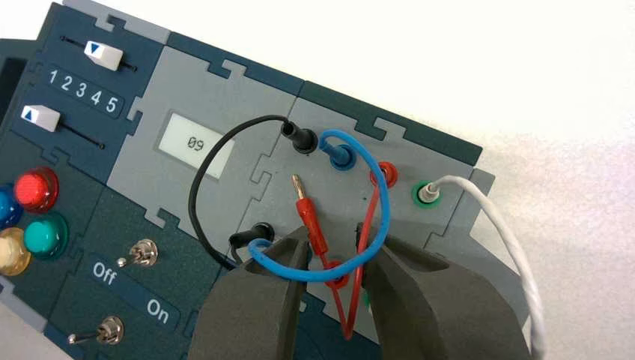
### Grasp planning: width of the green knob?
Around 2.7 cm

